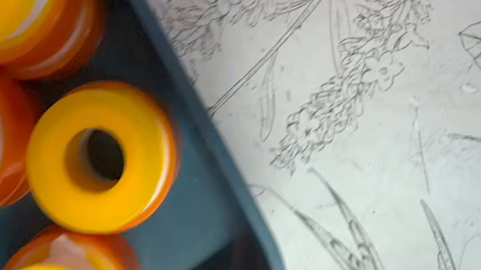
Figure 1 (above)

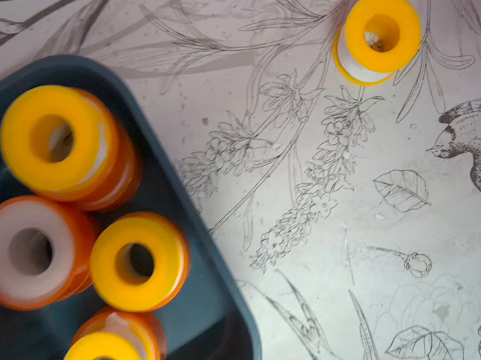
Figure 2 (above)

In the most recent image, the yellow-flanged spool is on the left.
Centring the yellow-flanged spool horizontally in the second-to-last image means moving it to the right.
